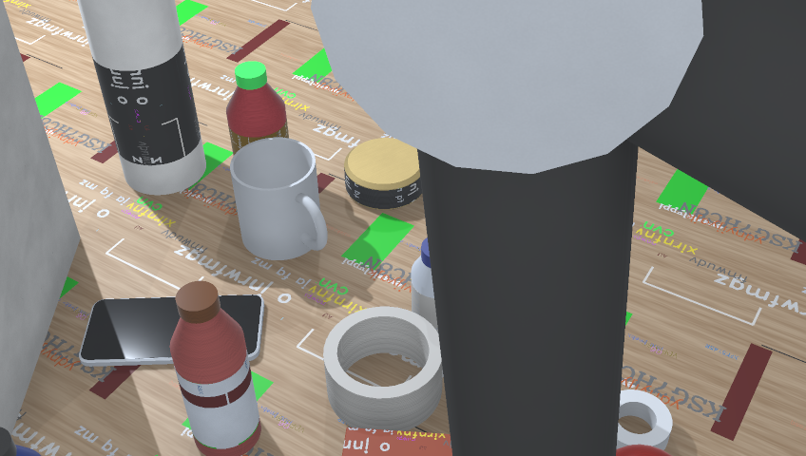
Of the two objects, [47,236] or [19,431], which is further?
[47,236]

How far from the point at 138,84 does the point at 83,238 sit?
170 millimetres

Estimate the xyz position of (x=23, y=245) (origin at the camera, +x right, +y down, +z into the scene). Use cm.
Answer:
(-32.6, 1.5, 83.4)

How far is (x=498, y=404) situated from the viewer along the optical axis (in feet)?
1.35

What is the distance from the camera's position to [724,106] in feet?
0.97

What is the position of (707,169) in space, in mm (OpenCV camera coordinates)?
(101, -19, 321)

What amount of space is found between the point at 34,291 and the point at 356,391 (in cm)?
31.0

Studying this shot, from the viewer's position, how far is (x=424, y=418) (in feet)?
2.64

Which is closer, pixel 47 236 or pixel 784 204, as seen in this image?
pixel 784 204

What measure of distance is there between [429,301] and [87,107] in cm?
54.2

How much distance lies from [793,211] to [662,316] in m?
0.58

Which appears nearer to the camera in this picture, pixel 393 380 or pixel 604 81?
pixel 604 81

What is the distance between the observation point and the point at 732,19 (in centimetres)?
28.5

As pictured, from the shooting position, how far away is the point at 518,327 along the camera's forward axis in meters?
0.38

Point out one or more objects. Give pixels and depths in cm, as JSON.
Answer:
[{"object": "bottle", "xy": [214, 373], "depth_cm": 71.1}, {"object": "mug", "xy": [281, 209], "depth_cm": 90.8}]

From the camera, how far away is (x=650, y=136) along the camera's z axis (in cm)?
31.5

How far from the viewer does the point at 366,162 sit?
100.6cm

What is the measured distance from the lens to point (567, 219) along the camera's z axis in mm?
342
